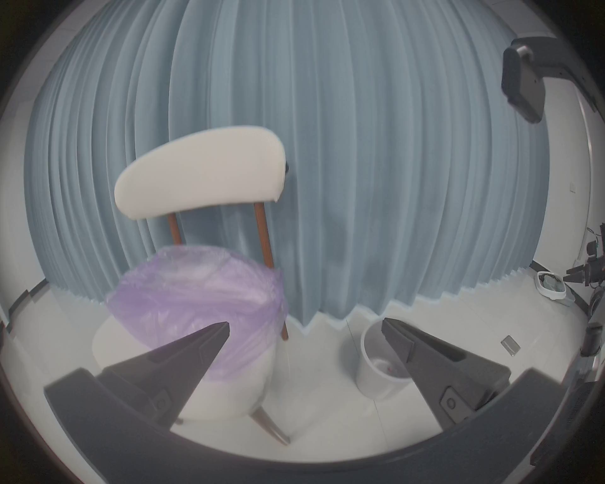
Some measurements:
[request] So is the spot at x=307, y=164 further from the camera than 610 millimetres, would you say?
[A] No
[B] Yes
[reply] A
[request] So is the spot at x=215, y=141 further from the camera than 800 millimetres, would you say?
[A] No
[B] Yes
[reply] A
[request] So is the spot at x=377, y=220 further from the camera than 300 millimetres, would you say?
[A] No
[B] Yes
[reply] B
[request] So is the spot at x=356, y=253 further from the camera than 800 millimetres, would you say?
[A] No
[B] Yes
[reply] A
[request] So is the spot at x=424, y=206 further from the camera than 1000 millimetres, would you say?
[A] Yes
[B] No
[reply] B
